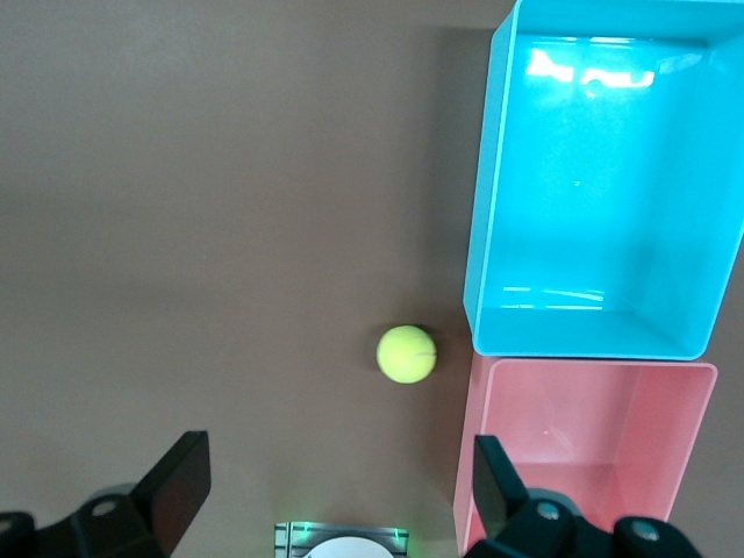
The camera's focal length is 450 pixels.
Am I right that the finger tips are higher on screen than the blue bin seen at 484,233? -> No.
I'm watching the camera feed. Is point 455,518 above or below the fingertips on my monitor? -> Below.
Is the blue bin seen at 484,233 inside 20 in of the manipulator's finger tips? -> Yes.
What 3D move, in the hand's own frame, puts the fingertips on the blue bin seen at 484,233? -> 4.6 in to the right, then 2.9 in up, then 10.8 in forward.
